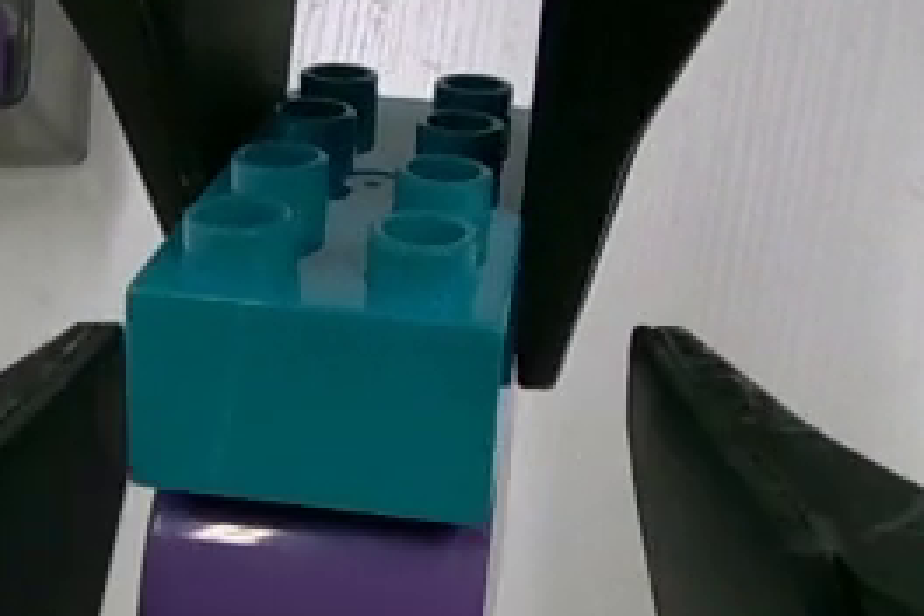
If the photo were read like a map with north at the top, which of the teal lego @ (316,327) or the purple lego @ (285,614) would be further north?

The teal lego

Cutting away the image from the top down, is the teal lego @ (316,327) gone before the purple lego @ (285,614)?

Yes

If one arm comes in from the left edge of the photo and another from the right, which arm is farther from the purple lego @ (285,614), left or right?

Right

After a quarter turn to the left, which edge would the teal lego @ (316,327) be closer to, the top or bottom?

Bottom

